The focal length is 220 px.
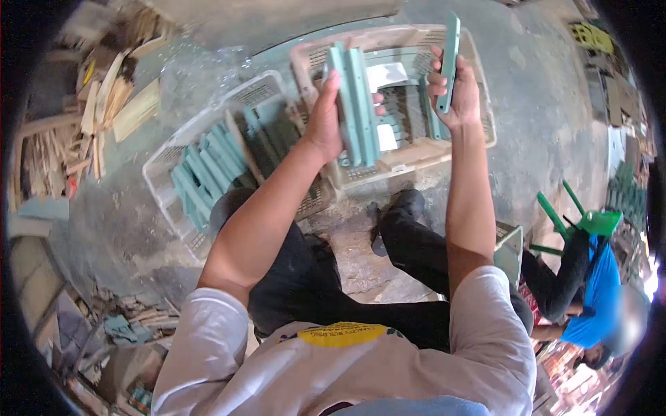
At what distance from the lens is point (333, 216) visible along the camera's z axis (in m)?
0.696

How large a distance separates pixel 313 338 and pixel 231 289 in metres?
0.130

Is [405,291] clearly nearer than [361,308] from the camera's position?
No

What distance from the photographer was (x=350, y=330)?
251 mm

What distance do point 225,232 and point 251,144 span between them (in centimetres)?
32.3

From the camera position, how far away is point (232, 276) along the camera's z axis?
0.257 meters

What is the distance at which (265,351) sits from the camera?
7.80 inches

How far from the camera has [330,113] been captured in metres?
0.277

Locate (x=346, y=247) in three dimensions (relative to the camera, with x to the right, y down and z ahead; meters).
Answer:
(0.036, 0.126, 0.749)

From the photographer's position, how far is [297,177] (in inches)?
11.96

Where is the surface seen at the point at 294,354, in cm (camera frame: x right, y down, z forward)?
(-4.7, 16.1, 19.9)

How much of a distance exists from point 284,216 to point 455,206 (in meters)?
0.276

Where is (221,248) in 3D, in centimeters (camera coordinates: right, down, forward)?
(-15.3, 4.9, 25.4)

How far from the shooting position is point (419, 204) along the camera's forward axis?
68.2cm

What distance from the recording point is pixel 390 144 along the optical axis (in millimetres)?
548

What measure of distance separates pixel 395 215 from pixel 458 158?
0.323 metres

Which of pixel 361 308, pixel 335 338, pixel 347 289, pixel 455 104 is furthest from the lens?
pixel 347 289

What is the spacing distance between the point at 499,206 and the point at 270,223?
2.973 ft

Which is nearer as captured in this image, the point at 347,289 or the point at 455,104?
the point at 455,104

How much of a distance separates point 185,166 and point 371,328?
590 millimetres

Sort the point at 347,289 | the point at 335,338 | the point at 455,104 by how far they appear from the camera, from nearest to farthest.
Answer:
the point at 335,338 < the point at 455,104 < the point at 347,289

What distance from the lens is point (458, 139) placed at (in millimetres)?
302
